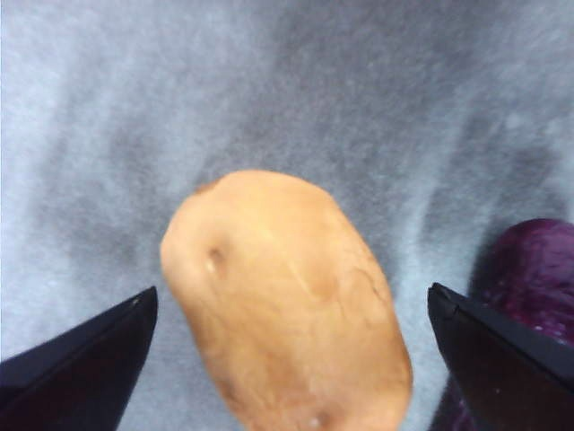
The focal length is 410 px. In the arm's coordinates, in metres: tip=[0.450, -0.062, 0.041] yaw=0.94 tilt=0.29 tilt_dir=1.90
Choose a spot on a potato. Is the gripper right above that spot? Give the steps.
Potato: pixel (280, 287)
Going straight down, the gripper lands at: (293, 298)
Error right in the image ≈ -0.008 m
Error up in the image ≈ 0.013 m
Image right, in the arm's axes = (cos(yaw), sin(yaw)) = (cos(0.94), sin(0.94)) = (0.590, 0.808)
Image up, in the arm's axes = (-sin(yaw), cos(yaw)) = (-0.808, 0.590)
Move = error right × image right + error up × image up = -0.008 × (0.590, 0.808) + 0.013 × (-0.808, 0.590) = (-0.015, 0.001) m
Goal = tip + move = (0.450, -0.062) + (-0.015, 0.001) = (0.435, -0.061) m
Length of the move = √((-0.015)² + 0.001²) = 0.015 m
Lined up (within 0.02 m)? 0.015 < 0.02, so yes
